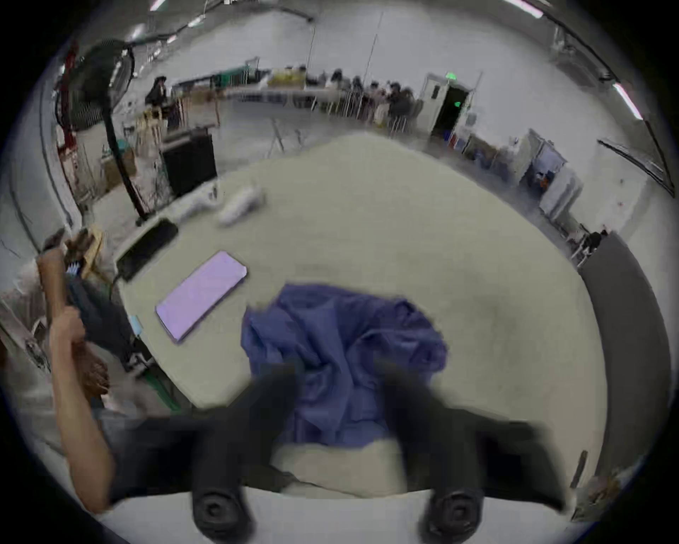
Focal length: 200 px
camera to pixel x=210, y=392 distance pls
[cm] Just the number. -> 19.0
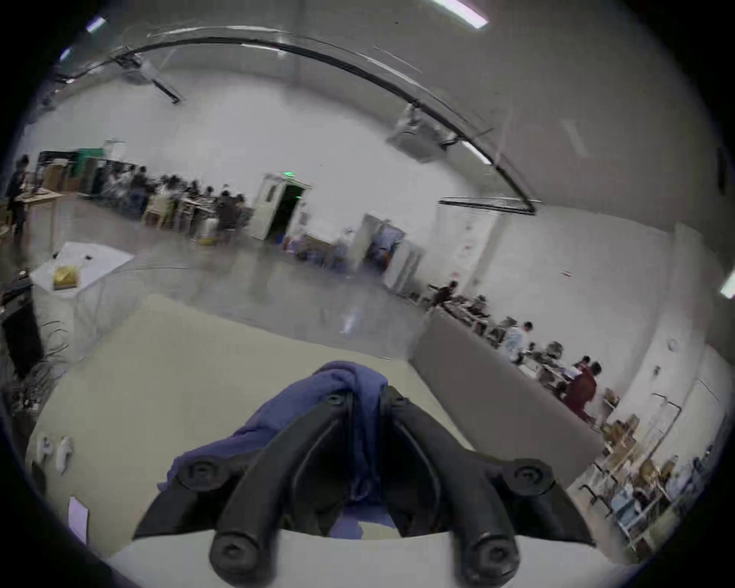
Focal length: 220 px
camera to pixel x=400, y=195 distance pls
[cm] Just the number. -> 703.5
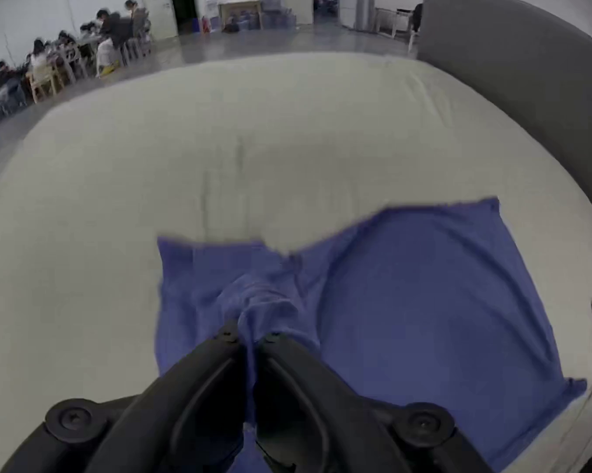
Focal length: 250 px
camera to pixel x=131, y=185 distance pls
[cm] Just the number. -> 35.1
